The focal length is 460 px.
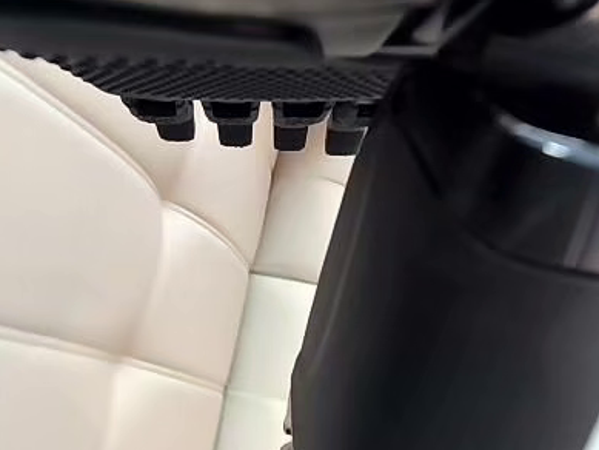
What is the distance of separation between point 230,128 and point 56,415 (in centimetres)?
40.6

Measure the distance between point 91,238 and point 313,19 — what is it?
1.451 ft

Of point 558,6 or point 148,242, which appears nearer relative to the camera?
point 558,6

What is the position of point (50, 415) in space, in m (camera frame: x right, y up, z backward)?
(-0.229, -0.174, -0.419)

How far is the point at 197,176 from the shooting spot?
599 millimetres

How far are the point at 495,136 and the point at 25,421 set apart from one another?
47.0 cm

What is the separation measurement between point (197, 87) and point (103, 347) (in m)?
0.461

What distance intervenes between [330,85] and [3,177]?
37.3 cm

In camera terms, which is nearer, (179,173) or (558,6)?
(558,6)

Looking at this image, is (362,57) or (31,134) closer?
(362,57)

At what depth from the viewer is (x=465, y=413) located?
2.08 inches

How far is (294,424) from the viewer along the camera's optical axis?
77mm

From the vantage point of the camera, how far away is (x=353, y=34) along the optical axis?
5.0 centimetres

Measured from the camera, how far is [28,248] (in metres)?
0.376

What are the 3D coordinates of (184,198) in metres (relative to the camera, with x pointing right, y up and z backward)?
(-0.149, 0.034, -0.577)

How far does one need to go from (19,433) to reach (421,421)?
1.470 feet

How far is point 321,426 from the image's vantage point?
67mm

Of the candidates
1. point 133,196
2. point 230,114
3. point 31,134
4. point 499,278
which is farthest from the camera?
point 133,196

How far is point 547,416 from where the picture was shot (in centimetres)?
5.2

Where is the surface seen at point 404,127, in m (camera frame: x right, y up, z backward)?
(0.012, 0.011, -0.052)

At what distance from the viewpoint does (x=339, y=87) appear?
69 mm

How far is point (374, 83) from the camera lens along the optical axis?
65mm

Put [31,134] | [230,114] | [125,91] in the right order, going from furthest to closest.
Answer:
[31,134]
[230,114]
[125,91]
